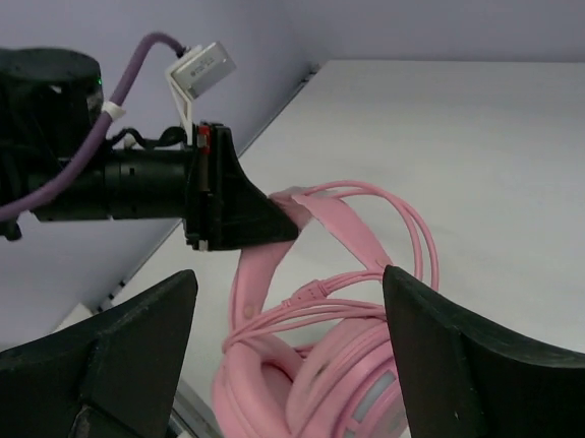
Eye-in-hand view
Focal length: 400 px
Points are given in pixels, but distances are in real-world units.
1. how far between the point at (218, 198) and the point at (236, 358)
Looks like 12.0 centimeters.
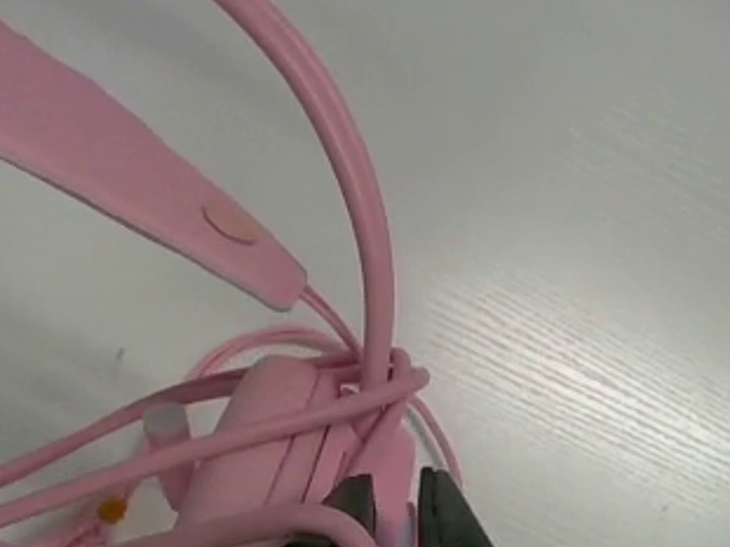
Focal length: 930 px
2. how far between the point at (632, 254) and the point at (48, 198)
Looks like 26.2 centimeters.
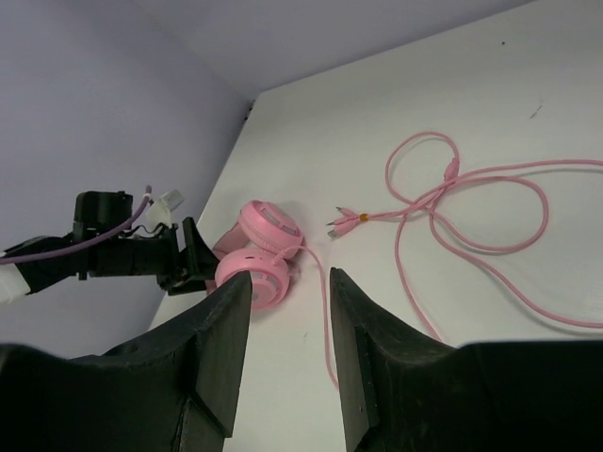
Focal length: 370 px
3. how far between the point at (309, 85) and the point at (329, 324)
Looks like 52.2 centimeters.
